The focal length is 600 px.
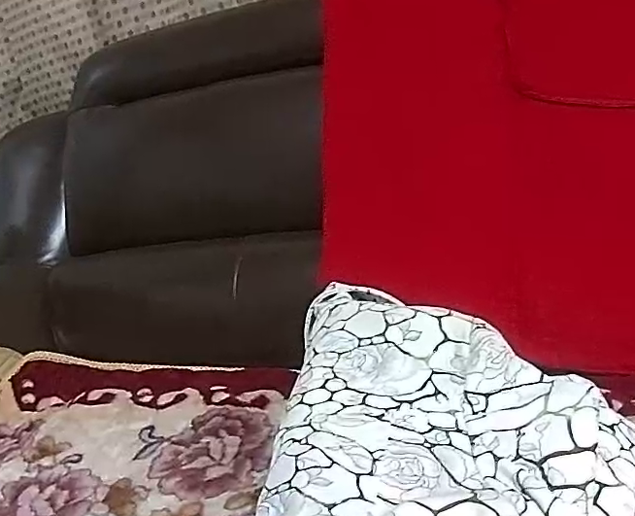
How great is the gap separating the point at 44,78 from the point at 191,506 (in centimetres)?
101.3

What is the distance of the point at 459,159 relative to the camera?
716 millimetres

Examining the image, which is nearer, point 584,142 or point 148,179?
point 584,142

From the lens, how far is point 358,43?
2.564 ft

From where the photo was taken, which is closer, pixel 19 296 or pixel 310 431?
pixel 310 431

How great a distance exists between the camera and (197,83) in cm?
90.9

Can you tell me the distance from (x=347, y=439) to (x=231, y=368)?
0.341m

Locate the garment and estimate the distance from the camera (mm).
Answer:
(435, 498), 352 mm

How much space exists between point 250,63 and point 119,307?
1.351 feet

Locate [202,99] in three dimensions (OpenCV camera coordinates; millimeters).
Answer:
(-170, -249, 887)

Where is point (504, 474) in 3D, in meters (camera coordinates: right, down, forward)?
(0.126, 0.139, 0.365)

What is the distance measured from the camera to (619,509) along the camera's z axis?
0.342 meters

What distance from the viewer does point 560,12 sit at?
0.706 m

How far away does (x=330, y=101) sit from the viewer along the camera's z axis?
779 mm

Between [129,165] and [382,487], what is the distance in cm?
71.0

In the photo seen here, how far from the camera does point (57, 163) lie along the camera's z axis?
1.029m

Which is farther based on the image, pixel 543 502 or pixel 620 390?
pixel 620 390

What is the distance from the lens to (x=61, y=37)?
1096 mm
